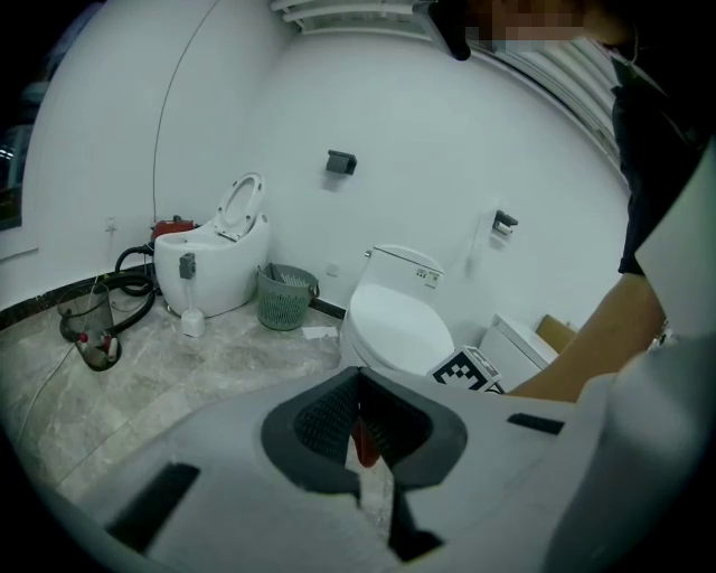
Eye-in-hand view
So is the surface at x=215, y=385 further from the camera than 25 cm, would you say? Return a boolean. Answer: True
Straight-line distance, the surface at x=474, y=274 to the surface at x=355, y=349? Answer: Approximately 108.5 cm.
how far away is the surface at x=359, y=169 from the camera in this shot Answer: Approximately 100.6 cm.
